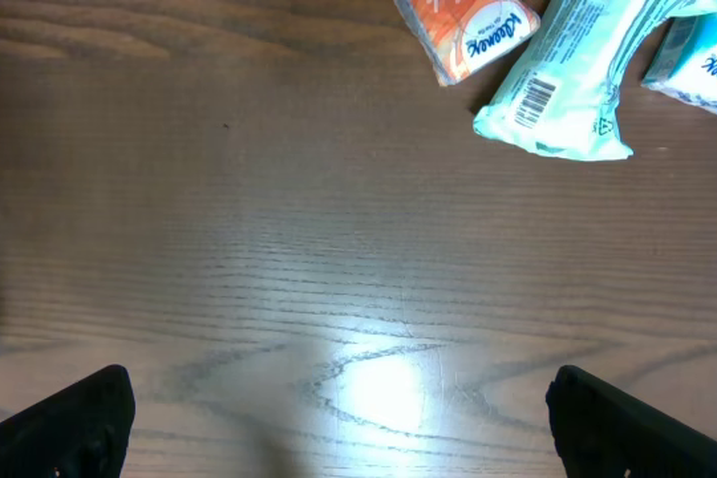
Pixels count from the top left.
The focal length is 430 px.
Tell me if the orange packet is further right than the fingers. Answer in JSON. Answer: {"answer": true}
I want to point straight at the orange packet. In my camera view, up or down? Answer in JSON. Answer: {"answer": "up"}
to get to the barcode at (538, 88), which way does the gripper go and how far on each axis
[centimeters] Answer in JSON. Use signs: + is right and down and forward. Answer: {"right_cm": 10, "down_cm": -5, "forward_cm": 16}
